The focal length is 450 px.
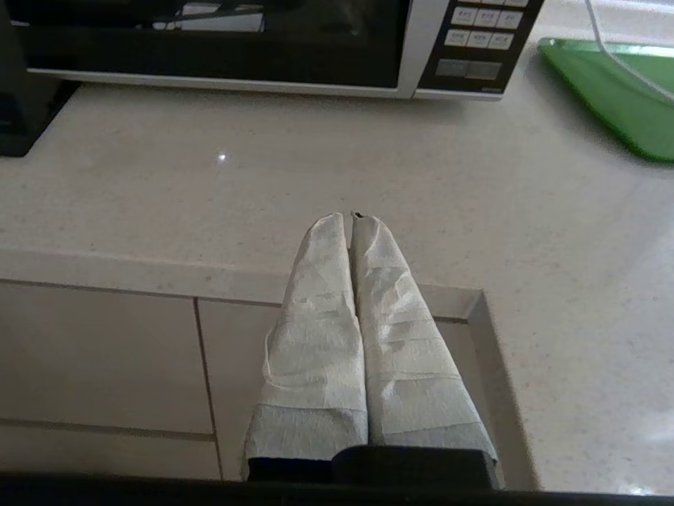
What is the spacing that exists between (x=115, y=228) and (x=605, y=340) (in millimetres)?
361

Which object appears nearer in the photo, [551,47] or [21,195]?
[21,195]

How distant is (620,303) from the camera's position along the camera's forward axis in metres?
0.352

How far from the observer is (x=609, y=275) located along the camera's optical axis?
1.215 feet

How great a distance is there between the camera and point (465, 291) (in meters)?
0.343

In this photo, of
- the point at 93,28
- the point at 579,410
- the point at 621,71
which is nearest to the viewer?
the point at 579,410

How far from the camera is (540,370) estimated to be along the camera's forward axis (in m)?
0.303

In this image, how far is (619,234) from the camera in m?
0.404

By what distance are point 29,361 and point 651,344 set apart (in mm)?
548

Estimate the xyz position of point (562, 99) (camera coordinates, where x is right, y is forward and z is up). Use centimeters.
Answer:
(26.0, 54.4, 17.8)

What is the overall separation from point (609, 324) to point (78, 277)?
1.291 ft

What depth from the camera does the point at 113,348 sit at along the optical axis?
0.416 meters

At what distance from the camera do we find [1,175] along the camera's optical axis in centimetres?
34.7

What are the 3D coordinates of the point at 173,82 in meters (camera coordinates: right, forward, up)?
(-0.166, 0.445, 0.172)

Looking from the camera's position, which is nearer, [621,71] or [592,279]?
[592,279]

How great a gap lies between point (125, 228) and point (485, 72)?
38.2 centimetres

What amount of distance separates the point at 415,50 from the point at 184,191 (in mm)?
262

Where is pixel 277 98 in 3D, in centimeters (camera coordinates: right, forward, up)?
(-6.3, 46.9, 16.1)

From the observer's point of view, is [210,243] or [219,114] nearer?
[210,243]

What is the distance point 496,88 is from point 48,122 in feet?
1.477

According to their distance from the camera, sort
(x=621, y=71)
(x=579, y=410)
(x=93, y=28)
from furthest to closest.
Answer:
(x=621, y=71) > (x=93, y=28) > (x=579, y=410)

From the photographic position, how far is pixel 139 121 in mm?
413

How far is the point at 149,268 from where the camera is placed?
0.324 m
